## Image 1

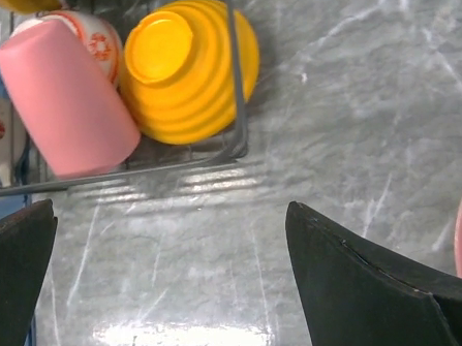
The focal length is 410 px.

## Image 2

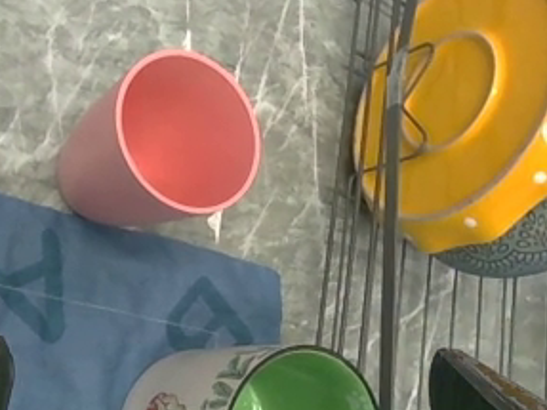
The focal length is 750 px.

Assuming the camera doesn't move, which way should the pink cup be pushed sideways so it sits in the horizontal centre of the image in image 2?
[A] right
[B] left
A
